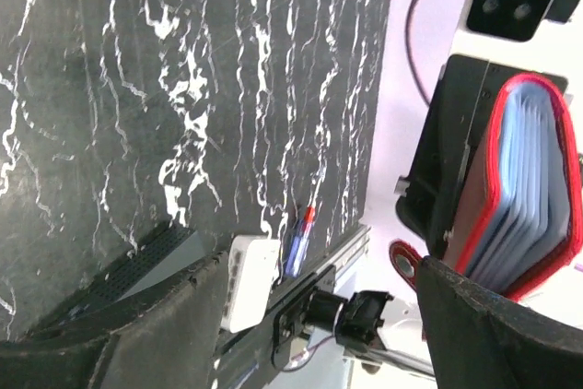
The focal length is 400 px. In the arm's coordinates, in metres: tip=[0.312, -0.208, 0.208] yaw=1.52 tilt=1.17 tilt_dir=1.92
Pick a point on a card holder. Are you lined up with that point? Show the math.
Card holder: pixel (516, 237)
Where the gripper would land if lowered vertically: (6, 173)
Gap right in the picture: about 0.019 m
Gap up in the picture: about 0.017 m, ignoring height (the point only appears below the landing spot because of the viewpoint)
Picture right, in the arm's axes = (cos(yaw), sin(yaw)) = (cos(1.52), sin(1.52)) = (0.051, 0.999)
Picture up, in the arm's axes = (-sin(yaw), cos(yaw)) = (-0.999, 0.051)
Move = gap right * picture right + gap up * picture up = 0.019 * (0.051, 0.999) + 0.017 * (-0.999, 0.051) = (-0.016, 0.020) m
New position = tip + move = (0.312, -0.208) + (-0.016, 0.020) = (0.296, -0.188) m
Length of the move = sqrt((-0.016)^2 + 0.020^2) = 0.026 m
Lined up (within 0.02 m)? 0.026 >= 0.02, so no
